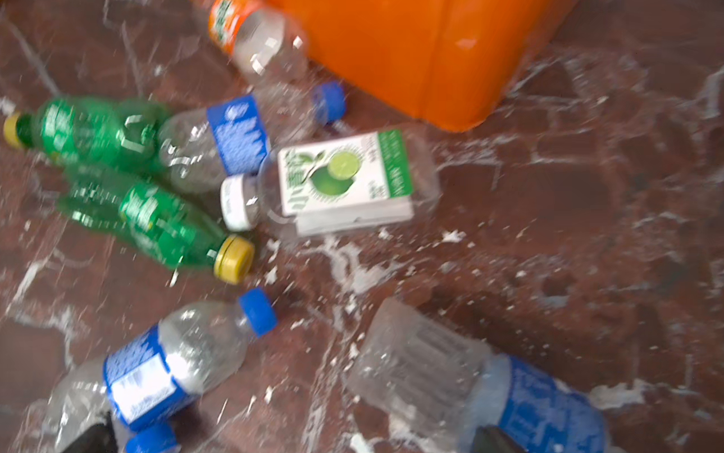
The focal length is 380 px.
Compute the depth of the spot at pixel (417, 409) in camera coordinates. 217 mm
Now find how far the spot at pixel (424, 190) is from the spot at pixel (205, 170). 168 mm
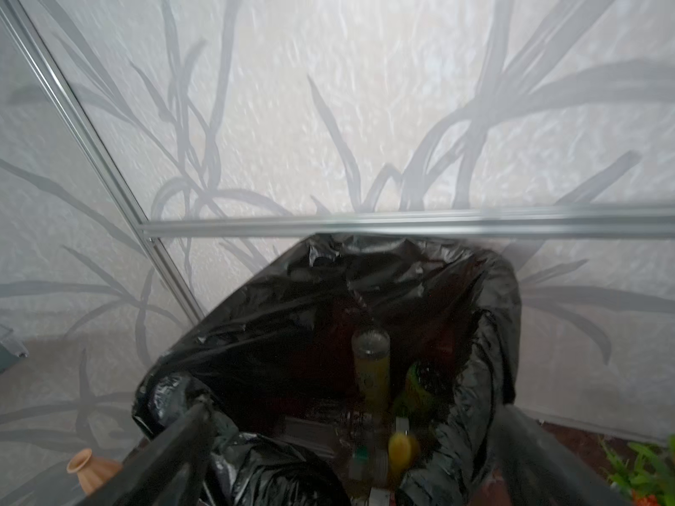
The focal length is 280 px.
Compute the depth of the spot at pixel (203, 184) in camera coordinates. 605 mm
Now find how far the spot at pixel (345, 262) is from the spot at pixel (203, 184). 368 mm
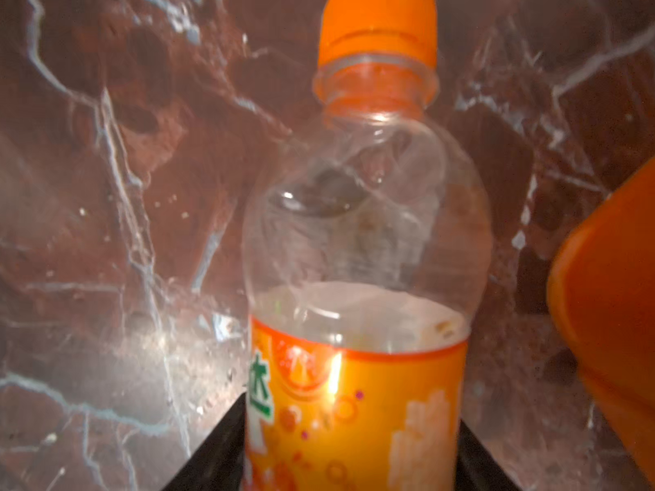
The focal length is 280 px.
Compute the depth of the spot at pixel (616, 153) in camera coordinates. 105 mm
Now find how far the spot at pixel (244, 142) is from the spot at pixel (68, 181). 65 mm
